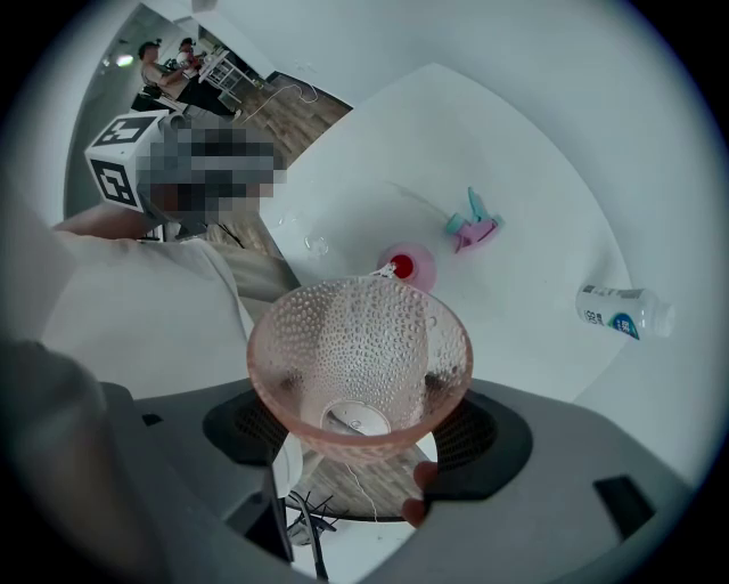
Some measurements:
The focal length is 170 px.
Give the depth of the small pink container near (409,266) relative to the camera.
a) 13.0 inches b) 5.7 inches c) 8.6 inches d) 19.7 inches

b

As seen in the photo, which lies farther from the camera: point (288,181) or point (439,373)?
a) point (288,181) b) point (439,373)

a

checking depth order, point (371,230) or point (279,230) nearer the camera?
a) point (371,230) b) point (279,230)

a

